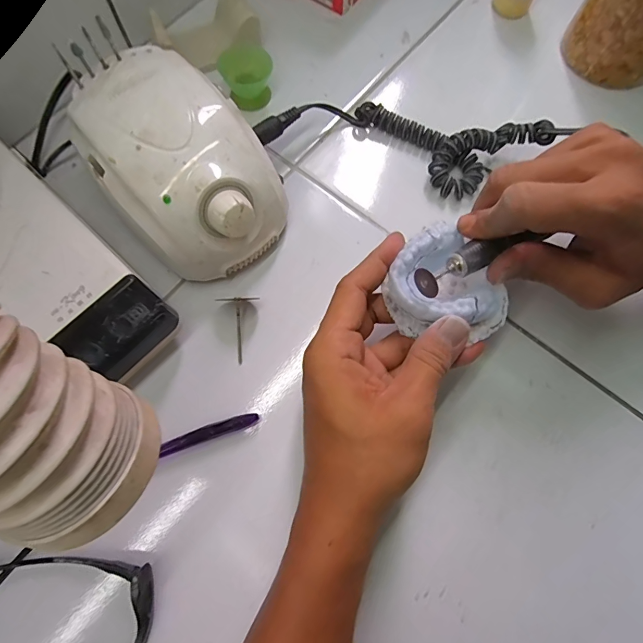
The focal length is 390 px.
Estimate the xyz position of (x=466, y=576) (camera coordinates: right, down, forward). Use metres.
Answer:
(0.093, 0.163, 0.249)

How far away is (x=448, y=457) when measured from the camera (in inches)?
10.34

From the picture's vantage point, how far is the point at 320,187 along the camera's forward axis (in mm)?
323

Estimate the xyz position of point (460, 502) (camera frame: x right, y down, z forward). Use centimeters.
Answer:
(9.2, 12.0, 25.8)

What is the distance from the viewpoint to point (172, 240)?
254mm

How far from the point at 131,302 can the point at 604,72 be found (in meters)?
0.435

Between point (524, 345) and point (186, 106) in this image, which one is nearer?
point (186, 106)

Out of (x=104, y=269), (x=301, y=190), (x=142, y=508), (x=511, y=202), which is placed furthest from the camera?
(x=301, y=190)

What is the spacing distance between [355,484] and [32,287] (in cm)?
20.8

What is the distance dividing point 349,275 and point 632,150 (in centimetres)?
15.6

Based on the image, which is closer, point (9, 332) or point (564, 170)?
point (9, 332)

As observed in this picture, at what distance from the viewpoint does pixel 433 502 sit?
0.255 m

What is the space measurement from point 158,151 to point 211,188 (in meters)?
0.038

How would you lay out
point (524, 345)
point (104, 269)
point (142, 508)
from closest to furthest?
point (104, 269) < point (142, 508) < point (524, 345)

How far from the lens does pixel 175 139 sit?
0.778 ft

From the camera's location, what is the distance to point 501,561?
253 millimetres

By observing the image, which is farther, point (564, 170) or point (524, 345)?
point (524, 345)

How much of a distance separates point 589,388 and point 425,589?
7.03 inches

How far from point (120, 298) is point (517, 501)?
283 millimetres

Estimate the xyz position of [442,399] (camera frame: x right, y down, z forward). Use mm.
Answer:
(85, 55, 274)

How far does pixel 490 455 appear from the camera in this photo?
266 millimetres

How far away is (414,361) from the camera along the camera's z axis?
0.216 metres

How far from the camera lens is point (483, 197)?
0.231m
